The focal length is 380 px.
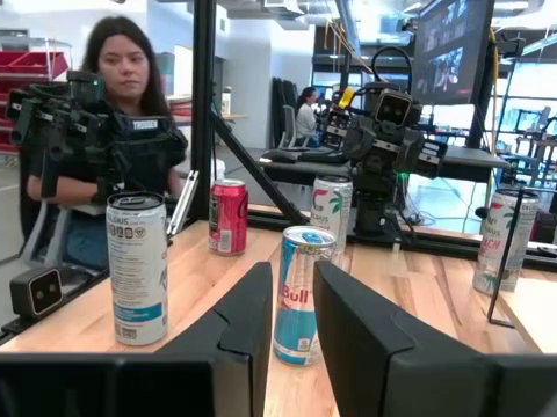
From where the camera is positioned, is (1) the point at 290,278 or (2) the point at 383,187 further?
(2) the point at 383,187

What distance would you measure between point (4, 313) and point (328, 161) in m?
1.739

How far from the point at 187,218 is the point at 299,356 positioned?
1.561 feet

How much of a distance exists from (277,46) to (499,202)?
474.6 cm

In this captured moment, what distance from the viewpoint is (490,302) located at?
55.1 centimetres

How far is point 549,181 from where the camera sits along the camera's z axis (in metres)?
3.965

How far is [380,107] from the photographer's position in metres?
0.589

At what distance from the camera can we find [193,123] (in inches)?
29.68

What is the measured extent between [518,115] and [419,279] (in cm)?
472.5

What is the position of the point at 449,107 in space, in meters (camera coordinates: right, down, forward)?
(0.540, -0.321, 1.212)

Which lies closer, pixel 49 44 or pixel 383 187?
pixel 383 187

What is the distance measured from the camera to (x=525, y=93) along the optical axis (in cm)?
445.1

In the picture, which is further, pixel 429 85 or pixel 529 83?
pixel 529 83

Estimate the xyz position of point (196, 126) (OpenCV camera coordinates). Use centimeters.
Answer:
(-16.6, -16.5, 75.2)

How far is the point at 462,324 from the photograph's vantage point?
49.1 cm

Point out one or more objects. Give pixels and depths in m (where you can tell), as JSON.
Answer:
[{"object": "person", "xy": [125, 105]}, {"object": "red bull can", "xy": [293, 269], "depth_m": 0.350}]

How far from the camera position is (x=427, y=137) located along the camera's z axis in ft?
1.881

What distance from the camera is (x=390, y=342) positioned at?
62 millimetres
